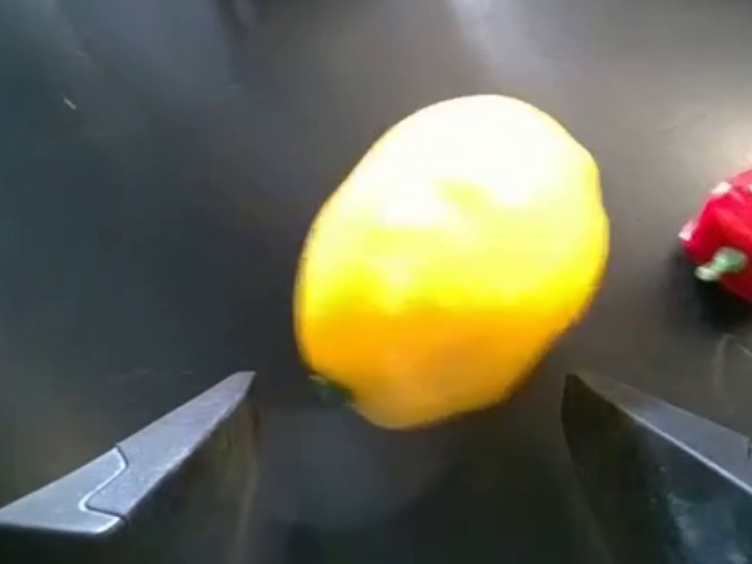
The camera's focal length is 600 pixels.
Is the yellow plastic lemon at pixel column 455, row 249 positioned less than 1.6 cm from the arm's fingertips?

No

